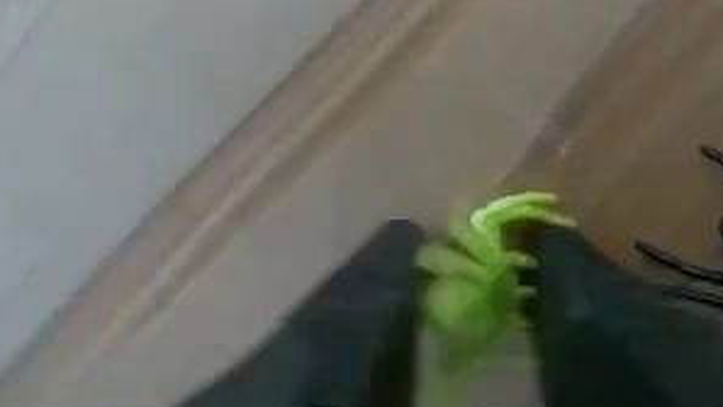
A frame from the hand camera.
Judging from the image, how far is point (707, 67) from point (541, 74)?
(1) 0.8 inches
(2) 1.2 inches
(1)
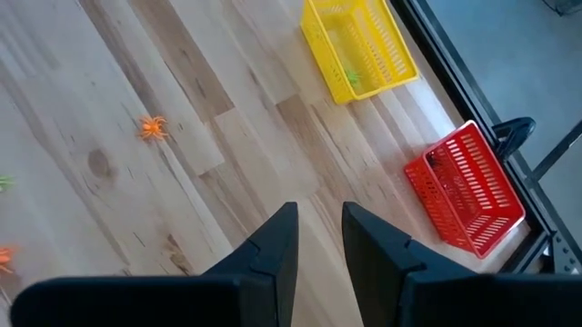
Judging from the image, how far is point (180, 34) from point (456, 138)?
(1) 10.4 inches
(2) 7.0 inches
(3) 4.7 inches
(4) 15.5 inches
(4)
